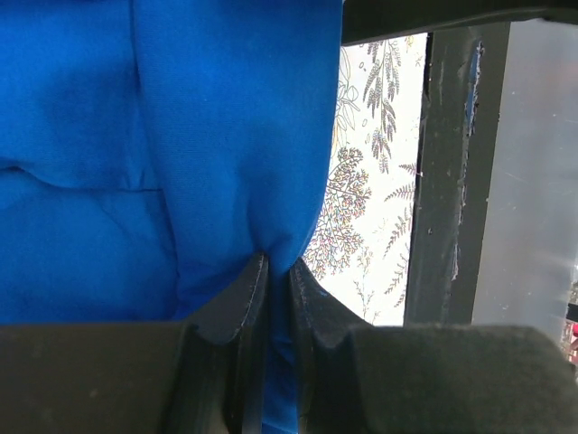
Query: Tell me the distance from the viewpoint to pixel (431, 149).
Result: Roughly 27.8 centimeters
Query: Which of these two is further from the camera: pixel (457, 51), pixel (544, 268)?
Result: Pixel (544, 268)
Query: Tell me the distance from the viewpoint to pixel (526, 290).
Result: Roughly 47.2 centimeters
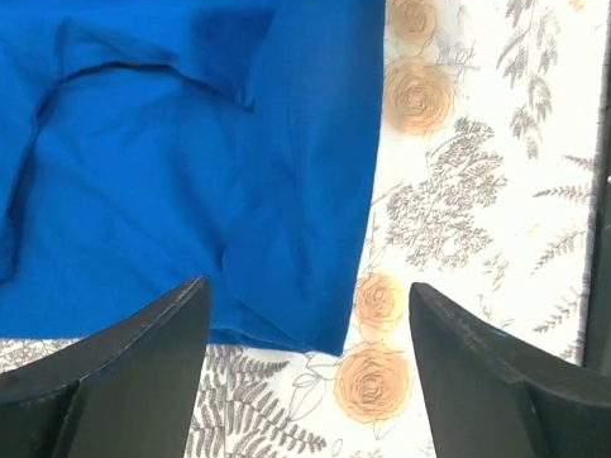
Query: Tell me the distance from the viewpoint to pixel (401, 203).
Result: Roughly 25.3 centimeters
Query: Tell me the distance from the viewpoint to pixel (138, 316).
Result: Roughly 11.1 centimeters
